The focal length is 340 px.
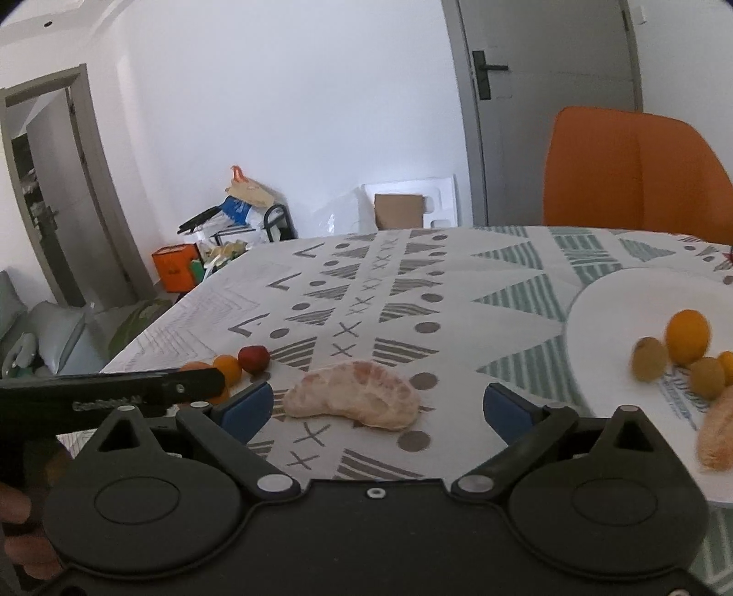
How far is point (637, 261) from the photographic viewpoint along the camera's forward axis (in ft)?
0.915

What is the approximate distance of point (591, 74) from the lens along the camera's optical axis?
1024 mm

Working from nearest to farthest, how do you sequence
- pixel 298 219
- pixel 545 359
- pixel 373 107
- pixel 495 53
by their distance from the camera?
1. pixel 545 359
2. pixel 495 53
3. pixel 373 107
4. pixel 298 219

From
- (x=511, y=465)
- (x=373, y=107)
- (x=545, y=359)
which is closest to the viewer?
(x=511, y=465)

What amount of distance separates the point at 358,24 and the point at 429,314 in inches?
63.42

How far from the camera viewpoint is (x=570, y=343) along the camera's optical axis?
0.559ft

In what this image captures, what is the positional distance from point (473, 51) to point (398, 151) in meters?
0.615

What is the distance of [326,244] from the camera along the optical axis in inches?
18.28

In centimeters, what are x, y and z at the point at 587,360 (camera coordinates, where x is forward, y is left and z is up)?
(16.5, -11.9, -3.2)

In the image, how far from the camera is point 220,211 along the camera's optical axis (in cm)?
184.1

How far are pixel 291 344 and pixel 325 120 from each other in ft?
5.168

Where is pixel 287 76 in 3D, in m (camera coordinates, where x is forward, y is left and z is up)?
(1.429, 0.459, 1.163)

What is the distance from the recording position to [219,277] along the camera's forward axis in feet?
1.475

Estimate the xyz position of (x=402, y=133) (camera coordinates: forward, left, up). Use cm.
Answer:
(146.5, -12.1, 79.7)

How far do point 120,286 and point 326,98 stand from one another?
7.386 ft

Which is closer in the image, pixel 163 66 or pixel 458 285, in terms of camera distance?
pixel 458 285

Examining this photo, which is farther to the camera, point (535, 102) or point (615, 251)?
point (535, 102)

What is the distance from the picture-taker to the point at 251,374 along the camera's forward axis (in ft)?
0.845

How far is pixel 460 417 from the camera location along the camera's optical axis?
7.46 inches

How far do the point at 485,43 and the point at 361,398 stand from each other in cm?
156.9

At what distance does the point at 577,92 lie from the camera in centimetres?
109.8

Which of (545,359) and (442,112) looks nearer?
(545,359)

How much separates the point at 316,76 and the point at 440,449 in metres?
1.746
